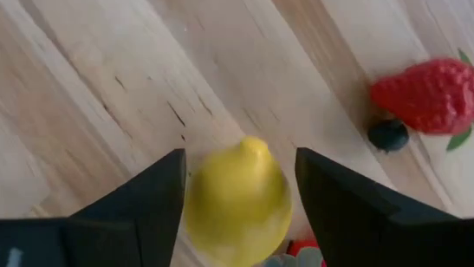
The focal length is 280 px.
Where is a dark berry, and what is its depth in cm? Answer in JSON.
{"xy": [388, 135], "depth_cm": 12.4}
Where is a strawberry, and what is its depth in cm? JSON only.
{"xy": [429, 93], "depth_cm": 10.5}
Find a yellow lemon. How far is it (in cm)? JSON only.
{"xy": [237, 202], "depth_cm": 10.0}
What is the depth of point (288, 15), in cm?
12.4
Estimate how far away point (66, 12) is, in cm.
12.5
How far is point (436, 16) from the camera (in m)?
0.124
